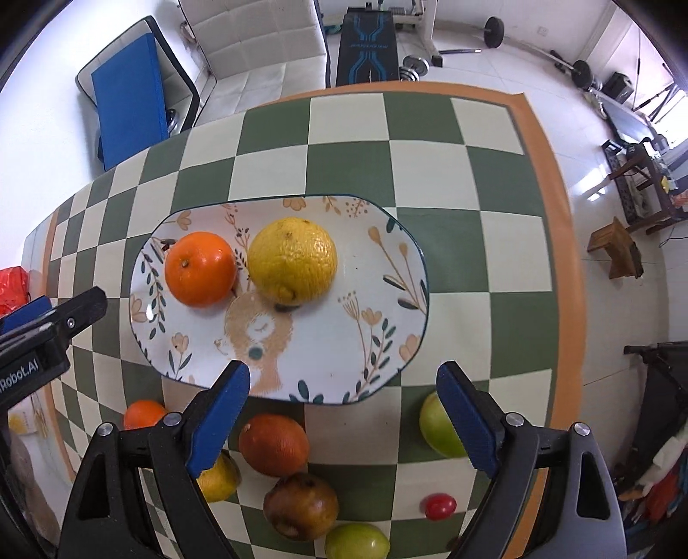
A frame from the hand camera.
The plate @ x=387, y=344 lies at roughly 7.4 inches from the camera.
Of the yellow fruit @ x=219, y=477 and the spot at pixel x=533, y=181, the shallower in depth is the yellow fruit @ x=219, y=477.
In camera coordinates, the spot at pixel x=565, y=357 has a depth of 7.2 inches.
